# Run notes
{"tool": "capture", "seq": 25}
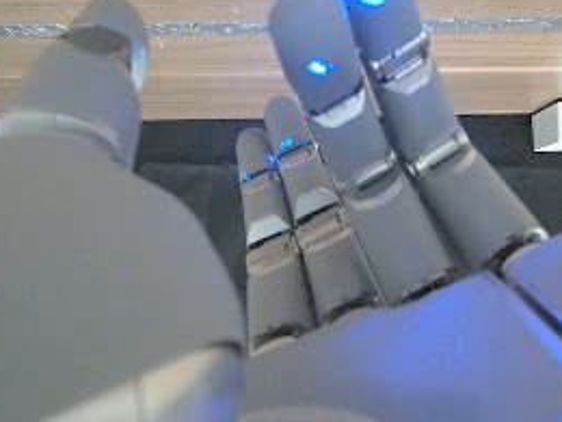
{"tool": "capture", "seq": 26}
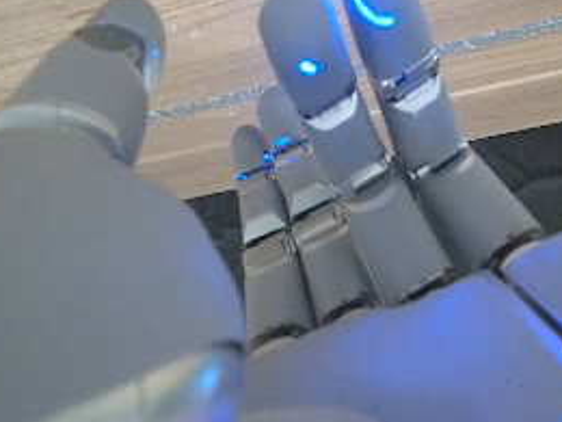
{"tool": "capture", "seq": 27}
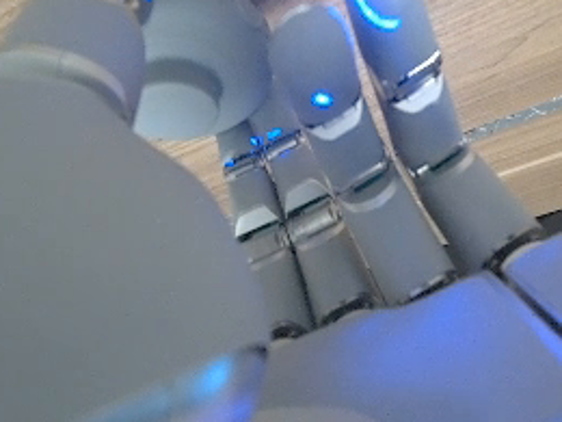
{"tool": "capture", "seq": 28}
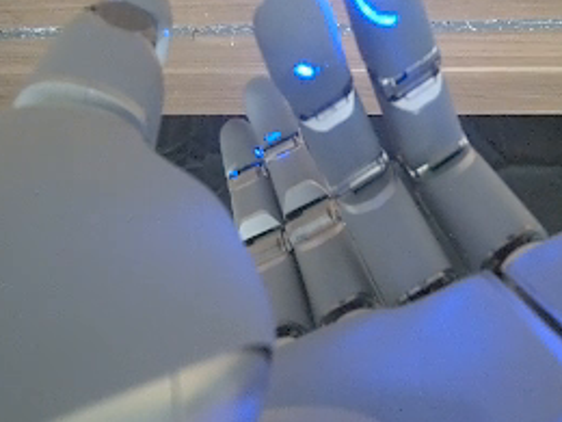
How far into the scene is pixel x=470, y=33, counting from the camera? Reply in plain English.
Estimated at 0.368 m.
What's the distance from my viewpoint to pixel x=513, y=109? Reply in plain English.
I'd estimate 0.565 m.
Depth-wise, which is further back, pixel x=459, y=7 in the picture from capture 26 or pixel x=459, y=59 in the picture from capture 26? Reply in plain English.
Pixel x=459, y=59 in the picture from capture 26 is the farther one.
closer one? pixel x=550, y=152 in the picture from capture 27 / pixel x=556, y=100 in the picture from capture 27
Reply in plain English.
The closer one is pixel x=556, y=100 in the picture from capture 27.
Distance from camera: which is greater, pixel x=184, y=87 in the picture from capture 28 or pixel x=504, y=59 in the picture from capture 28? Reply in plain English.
Pixel x=184, y=87 in the picture from capture 28 is deeper.
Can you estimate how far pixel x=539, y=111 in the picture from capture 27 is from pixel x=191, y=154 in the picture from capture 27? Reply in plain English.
It's about 0.248 m.
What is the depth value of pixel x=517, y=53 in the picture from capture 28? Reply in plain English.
That's 0.401 m.
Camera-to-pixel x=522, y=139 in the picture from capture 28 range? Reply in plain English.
That's 0.594 m.
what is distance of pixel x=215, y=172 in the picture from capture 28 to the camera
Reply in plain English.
The camera is 0.664 m from pixel x=215, y=172 in the picture from capture 28.
